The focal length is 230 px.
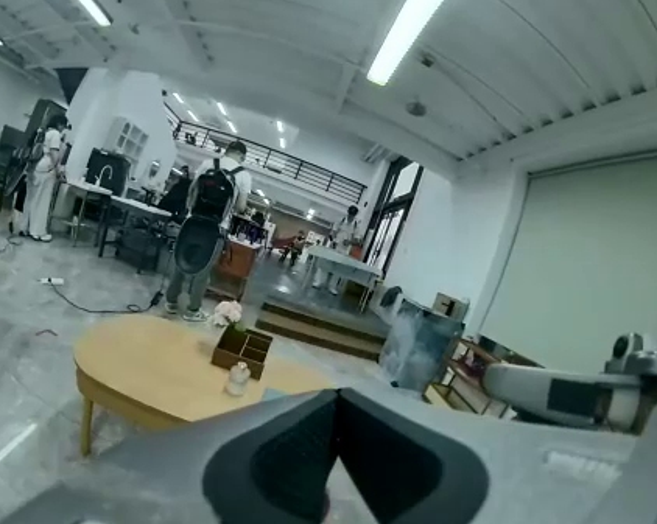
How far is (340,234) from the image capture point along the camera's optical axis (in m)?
3.96

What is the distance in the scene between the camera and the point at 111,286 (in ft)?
5.61

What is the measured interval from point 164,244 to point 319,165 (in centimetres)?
416.4

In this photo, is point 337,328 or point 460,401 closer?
point 460,401

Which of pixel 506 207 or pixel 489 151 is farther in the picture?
pixel 489 151

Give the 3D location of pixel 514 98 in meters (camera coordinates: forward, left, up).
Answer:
(1.438, -1.553, 1.388)

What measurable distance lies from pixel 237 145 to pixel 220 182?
0.49 metres

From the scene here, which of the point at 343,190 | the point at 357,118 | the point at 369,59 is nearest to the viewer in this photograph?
the point at 369,59

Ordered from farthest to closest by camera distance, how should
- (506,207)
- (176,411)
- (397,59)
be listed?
1. (506,207)
2. (397,59)
3. (176,411)

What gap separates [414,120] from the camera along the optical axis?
2.37m

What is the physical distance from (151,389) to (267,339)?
0.45 meters

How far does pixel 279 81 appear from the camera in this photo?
2440 millimetres

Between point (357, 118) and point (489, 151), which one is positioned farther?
point (357, 118)

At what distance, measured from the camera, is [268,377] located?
2.687 feet

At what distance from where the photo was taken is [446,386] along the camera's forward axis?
185.6 centimetres

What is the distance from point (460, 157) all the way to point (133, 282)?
412.2cm

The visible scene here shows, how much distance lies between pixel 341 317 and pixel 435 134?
2503 mm

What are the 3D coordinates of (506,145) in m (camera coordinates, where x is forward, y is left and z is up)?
(1.981, -1.861, 1.240)

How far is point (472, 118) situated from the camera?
6.370 ft

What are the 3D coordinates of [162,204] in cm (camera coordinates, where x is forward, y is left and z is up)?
(312.8, 253.1, 89.7)

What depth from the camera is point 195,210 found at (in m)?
1.66

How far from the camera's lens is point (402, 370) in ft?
6.39

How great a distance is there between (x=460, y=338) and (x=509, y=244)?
102.5cm
